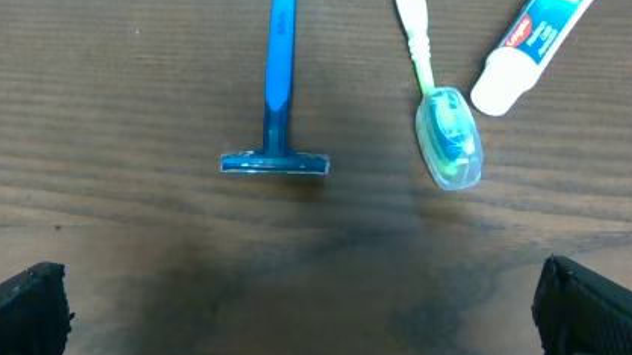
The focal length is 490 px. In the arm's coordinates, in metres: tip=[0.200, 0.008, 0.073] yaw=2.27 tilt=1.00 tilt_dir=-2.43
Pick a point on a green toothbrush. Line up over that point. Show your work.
Green toothbrush: at (449, 142)
Going straight down, the gripper lands at: (288, 338)
Error right in the picture ~ 0.059 m
Error up in the picture ~ 0.065 m
Picture right, in the arm's axes = (cos(yaw), sin(yaw)) = (cos(2.27), sin(2.27)) = (-0.644, 0.765)
Picture up, in the arm's axes = (-sin(yaw), cos(yaw)) = (-0.765, -0.644)
Move = error right * picture right + error up * picture up = 0.059 * (-0.644, 0.765) + 0.065 * (-0.765, -0.644) = (-0.088, 0.003) m
Target = tip + move = (0.200, 0.008) + (-0.088, 0.003) = (0.112, 0.011) m
Distance to move = sqrt((-0.088)**2 + 0.003**2) = 0.088 m
Lined up to begin with (within 0.02 m)? 0.088 >= 0.02, so no
